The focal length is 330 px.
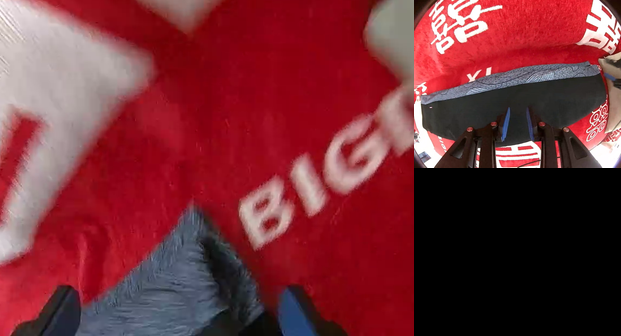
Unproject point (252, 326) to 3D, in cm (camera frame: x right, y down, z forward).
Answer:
(2.5, 8.1, 15.7)

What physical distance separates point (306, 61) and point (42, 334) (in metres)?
0.17

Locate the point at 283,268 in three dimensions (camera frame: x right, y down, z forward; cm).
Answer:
(3.9, 4.9, 15.7)

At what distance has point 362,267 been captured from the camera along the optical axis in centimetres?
13.7

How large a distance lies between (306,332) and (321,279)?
6.4 cm

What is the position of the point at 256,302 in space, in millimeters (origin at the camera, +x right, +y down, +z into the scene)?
(26, 68, 159)

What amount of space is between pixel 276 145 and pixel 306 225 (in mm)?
43

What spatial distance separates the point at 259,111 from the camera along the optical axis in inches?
6.79

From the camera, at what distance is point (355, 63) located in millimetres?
154

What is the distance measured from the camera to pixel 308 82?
0.535ft

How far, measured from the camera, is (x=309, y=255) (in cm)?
15.2

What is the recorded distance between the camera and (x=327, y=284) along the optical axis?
0.474 feet

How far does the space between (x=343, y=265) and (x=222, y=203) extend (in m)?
0.07

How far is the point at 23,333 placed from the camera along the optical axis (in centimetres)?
7.4

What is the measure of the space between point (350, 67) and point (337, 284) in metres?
0.11

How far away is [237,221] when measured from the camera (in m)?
0.17

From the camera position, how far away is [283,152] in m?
0.17

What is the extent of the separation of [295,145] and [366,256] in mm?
65
